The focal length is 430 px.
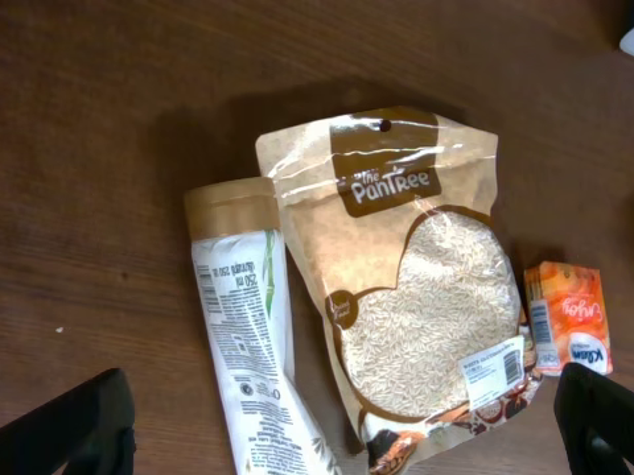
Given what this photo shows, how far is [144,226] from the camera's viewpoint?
0.25 meters

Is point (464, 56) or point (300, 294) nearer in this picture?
point (300, 294)

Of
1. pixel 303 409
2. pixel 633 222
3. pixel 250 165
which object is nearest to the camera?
pixel 303 409

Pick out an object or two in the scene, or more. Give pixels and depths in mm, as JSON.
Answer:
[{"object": "brown rice pouch", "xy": [412, 304], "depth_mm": 271}, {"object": "small orange carton", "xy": [568, 317], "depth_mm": 281}, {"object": "white tube", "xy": [247, 356], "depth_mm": 222}]

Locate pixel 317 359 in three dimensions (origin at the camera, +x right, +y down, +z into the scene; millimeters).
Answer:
(1, 78, 275)

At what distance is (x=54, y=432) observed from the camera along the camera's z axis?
73mm

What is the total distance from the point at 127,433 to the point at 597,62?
40.6 centimetres

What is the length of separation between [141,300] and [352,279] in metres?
0.12

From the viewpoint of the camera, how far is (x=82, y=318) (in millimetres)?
242

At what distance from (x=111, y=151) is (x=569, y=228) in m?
0.33

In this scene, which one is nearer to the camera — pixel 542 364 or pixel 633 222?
pixel 542 364

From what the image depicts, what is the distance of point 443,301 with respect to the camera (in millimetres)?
275

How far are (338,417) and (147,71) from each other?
241 mm

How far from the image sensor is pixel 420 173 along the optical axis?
27.5cm

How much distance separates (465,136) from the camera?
0.28 metres

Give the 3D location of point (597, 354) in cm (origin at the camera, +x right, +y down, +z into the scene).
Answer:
(19.0, 7.9, 27.6)

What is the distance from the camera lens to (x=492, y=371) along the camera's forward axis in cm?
27.8

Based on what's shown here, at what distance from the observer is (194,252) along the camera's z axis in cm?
22.1
